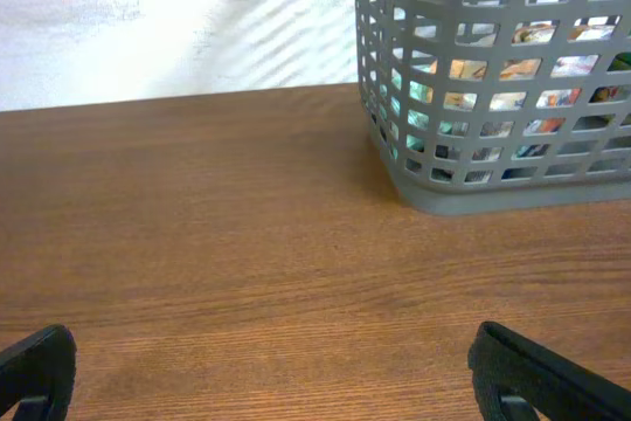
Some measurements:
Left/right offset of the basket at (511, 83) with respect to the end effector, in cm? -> Right by 14.7 cm.
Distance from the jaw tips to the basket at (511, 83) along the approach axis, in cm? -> 18.9 cm.
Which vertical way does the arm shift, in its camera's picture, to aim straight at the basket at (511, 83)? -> Up.
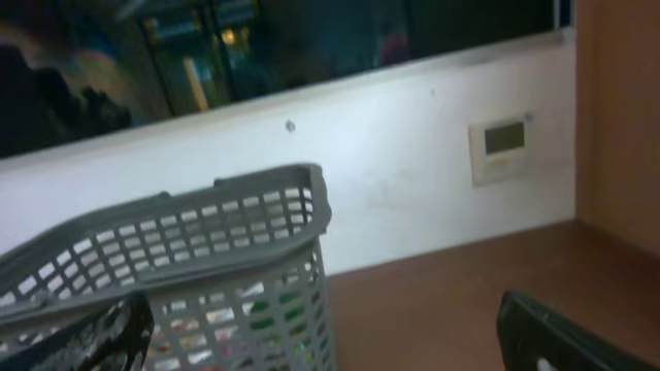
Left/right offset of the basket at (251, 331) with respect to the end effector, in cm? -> Left by 7.9 cm.
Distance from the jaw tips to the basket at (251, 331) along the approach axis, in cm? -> 17.6 cm.
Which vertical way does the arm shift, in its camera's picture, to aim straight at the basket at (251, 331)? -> Down.
